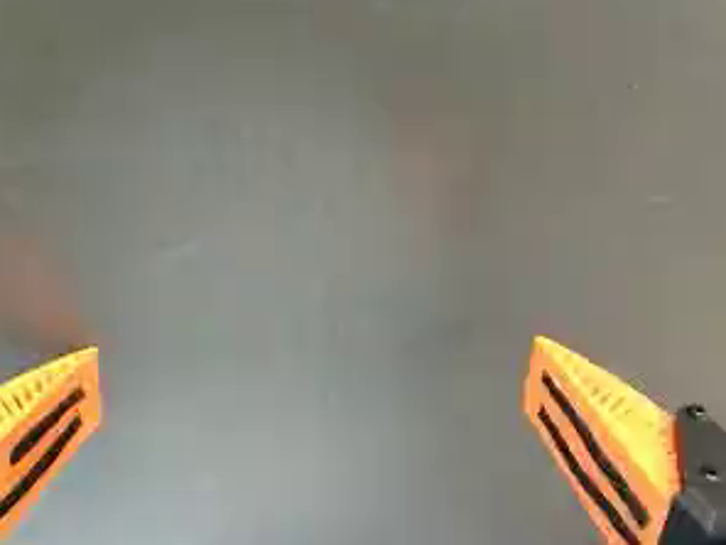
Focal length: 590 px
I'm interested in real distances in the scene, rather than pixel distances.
Measure the straight-line distance from pixel (x=6, y=470) to pixel (x=3, y=342). Tell me briefly.

It comes to 3.4 centimetres.

Could you estimate how far pixel (x=6, y=470) is from the camera? Tell me briefly.

Close to 13.4 centimetres.

What's the distance between pixel (x=33, y=406) and pixel (x=653, y=533)? Tell me briefly.

Approximately 14.4 centimetres.

How far off is pixel (x=545, y=344) from pixel (x=28, y=489)? Tell me briefly.

They're about 14.9 centimetres apart.

Please report how much more distance separates the camera from pixel (x=545, y=344) than from pixel (x=3, y=342). Tell me briefly.

Roughly 3.4 centimetres farther from the camera.

